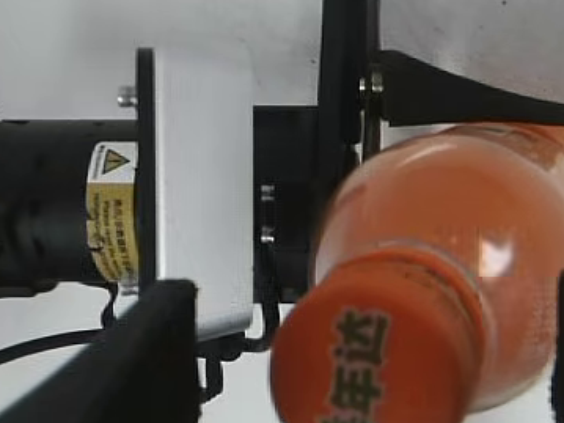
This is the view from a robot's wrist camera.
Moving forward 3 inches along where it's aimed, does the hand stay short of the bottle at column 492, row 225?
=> No
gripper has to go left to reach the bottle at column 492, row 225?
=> No
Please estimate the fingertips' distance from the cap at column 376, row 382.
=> The fingertips are 15 millimeters from the cap at column 376, row 382.
